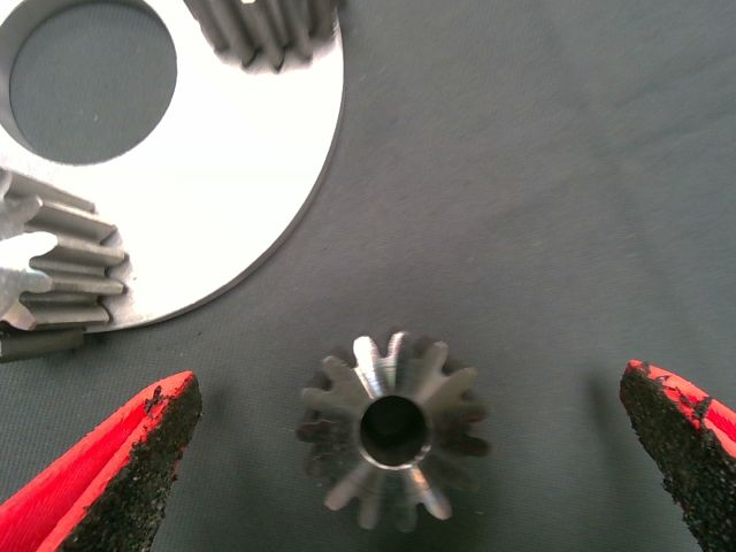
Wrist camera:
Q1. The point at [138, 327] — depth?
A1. 4.7 in

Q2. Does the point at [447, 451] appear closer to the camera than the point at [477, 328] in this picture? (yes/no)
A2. yes

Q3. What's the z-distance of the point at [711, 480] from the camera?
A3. 2.8 in

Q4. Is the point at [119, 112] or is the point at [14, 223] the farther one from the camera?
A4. the point at [119, 112]

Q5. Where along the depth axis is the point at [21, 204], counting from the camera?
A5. 3.6 in

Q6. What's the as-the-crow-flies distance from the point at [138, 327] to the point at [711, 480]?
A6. 5.1 in

